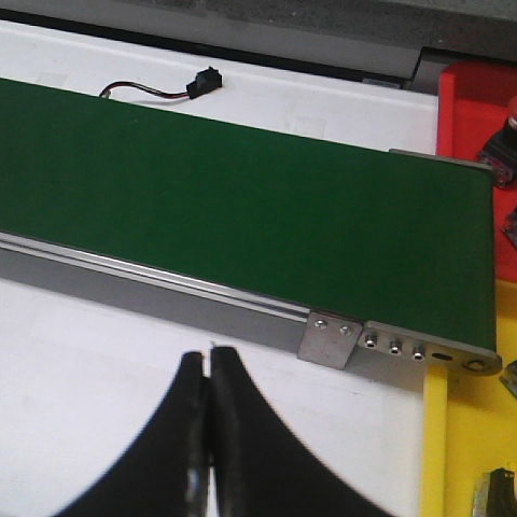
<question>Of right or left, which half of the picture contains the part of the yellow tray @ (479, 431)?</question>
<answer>right</answer>
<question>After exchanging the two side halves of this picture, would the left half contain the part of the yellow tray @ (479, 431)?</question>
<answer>yes</answer>
